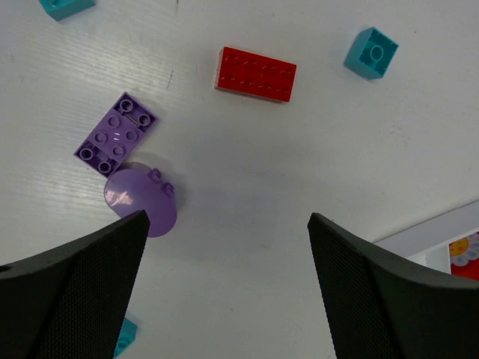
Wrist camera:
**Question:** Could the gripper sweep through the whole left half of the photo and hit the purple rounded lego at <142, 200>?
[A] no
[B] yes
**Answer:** B

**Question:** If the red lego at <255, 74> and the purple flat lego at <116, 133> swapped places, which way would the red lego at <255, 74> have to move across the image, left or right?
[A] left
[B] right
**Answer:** A

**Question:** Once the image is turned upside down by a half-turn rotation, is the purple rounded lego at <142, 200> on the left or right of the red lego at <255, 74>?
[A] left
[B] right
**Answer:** B

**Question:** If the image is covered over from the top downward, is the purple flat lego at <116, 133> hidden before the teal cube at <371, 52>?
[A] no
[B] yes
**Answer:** A

